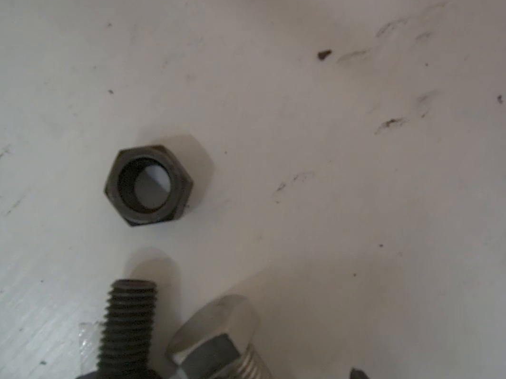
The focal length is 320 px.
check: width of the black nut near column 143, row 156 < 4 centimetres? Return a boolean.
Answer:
True
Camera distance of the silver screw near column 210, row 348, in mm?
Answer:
84 millimetres.
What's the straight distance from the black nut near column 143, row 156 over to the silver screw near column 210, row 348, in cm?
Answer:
About 5.2 centimetres, straight-line.
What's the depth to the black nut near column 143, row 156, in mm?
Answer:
Estimated at 88 millimetres.
